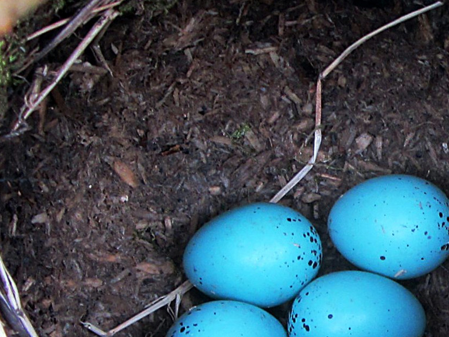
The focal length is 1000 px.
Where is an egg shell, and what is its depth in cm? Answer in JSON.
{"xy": [355, 323], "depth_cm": 18.7}
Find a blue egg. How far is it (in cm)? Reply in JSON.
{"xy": [253, 254], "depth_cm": 19.1}
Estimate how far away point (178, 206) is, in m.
0.204
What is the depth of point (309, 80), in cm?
20.3
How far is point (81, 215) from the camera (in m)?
0.186
